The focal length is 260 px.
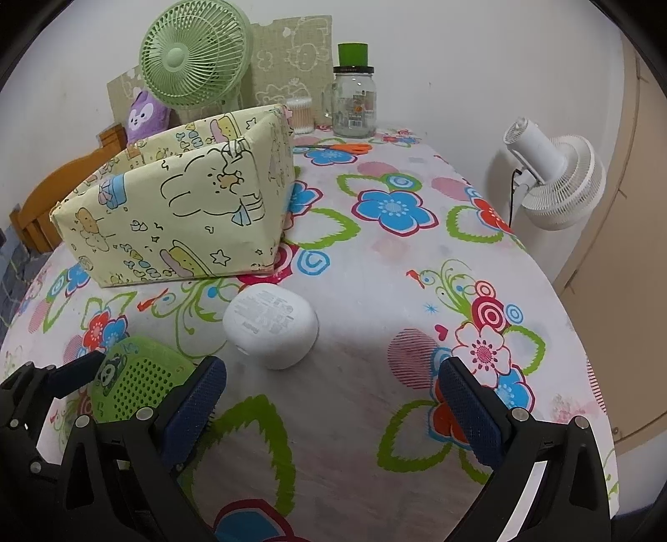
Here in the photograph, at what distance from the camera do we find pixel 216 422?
0.111 meters

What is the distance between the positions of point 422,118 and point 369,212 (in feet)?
1.558

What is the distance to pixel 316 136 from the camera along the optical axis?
1.399 feet

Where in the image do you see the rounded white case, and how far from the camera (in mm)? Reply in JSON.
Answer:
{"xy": [271, 325], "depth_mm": 129}

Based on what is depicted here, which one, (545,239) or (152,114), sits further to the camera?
(545,239)

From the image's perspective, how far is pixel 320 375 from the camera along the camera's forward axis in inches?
5.10

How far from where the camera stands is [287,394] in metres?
0.122

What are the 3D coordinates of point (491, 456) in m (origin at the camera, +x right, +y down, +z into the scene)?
(0.050, 0.054, 0.055)

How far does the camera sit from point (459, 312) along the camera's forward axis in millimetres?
151

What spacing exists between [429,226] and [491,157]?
0.593 metres

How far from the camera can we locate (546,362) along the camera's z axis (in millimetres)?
119

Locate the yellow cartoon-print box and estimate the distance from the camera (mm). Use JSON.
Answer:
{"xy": [175, 217], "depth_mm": 132}

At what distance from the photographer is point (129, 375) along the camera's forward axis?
117mm

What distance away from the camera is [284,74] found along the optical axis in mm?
420

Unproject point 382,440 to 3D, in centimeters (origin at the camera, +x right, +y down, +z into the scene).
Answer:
(2.4, 7.4, 10.4)

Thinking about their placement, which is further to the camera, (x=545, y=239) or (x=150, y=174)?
(x=545, y=239)

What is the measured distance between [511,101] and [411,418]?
0.784 m

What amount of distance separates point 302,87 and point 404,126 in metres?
0.260

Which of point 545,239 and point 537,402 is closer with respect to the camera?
point 537,402
